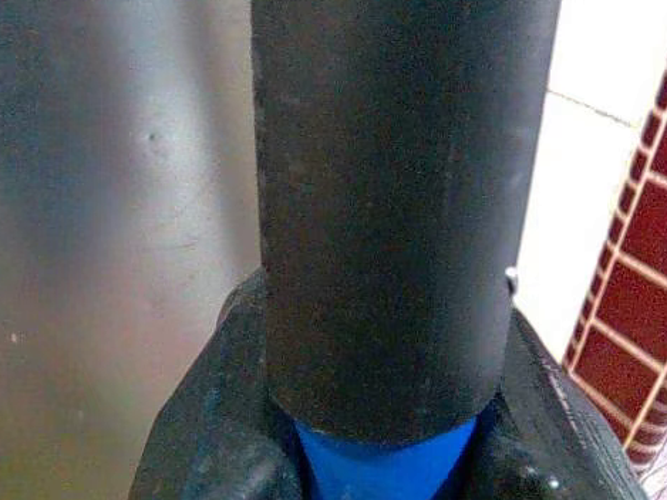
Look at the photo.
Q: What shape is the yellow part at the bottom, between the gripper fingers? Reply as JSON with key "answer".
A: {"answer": "The part between the gripper fingers at the bottom is blue, not yellow; its visible portion narrows downward."}
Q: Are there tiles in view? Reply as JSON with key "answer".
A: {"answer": "yes"}
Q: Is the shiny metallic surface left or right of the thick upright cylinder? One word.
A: Left
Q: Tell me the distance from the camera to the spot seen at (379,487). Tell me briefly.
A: Maybe 61 mm.
